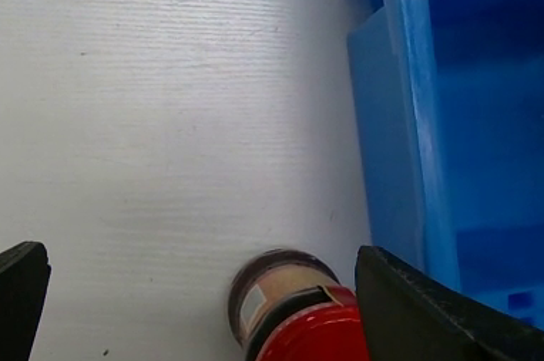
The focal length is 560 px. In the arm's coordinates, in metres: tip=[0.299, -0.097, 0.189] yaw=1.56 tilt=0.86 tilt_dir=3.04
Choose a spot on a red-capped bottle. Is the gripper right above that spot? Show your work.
Red-capped bottle: pixel (294, 317)
Where the gripper would land: (182, 213)
Error right in the picture ≈ 0.037 m
Error up in the picture ≈ -0.030 m
Picture right, in the arm's axes = (cos(yaw), sin(yaw)) = (cos(1.56), sin(1.56)) = (0.011, 1.000)
Picture up, in the arm's axes = (-sin(yaw), cos(yaw)) = (-1.000, 0.011)
Move = error right * picture right + error up * picture up = 0.037 * (0.011, 1.000) + (-0.030) * (-1.000, 0.011) = (0.030, 0.037) m
Goal = tip + move = (0.299, -0.097) + (0.030, 0.037) = (0.329, -0.060) m
Length of the move = sqrt(0.030^2 + 0.037^2) = 0.048 m
Lined up (within 0.02 m)? 0.048 >= 0.02, so no
